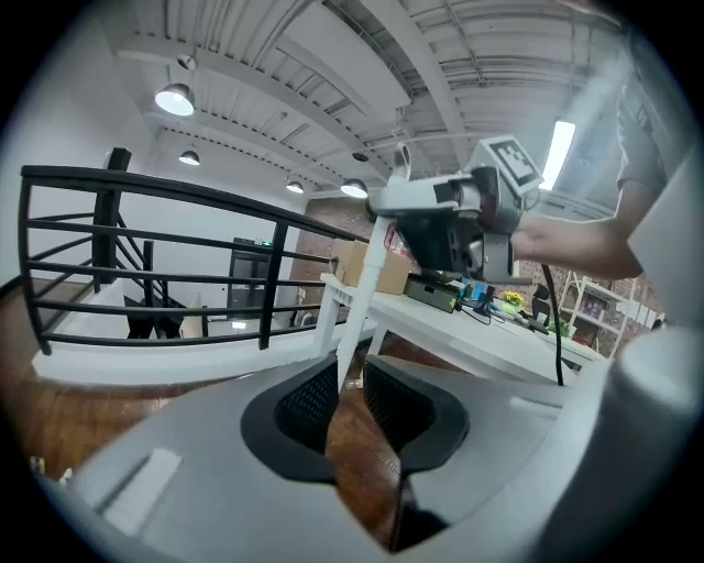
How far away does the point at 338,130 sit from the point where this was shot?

237.8 cm

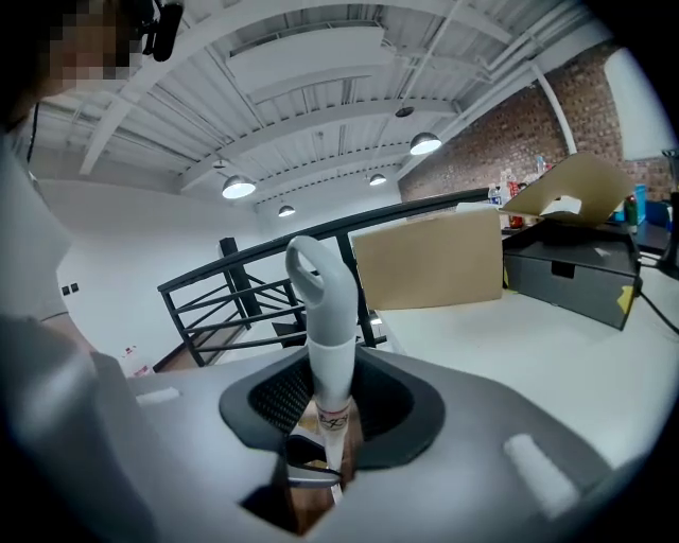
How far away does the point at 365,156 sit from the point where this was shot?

390.2 cm

